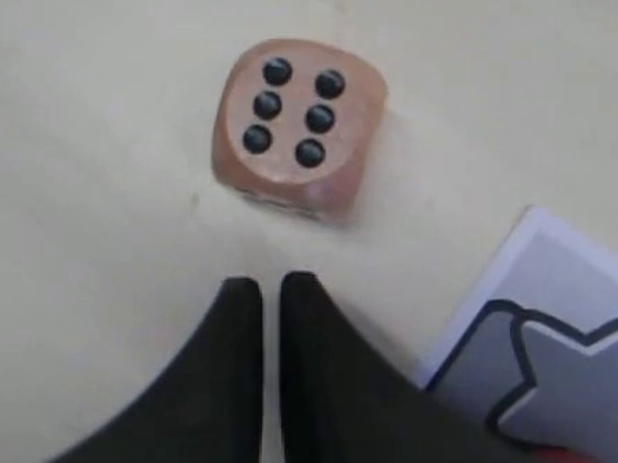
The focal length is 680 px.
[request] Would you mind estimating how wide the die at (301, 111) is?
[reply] 0.028 meters
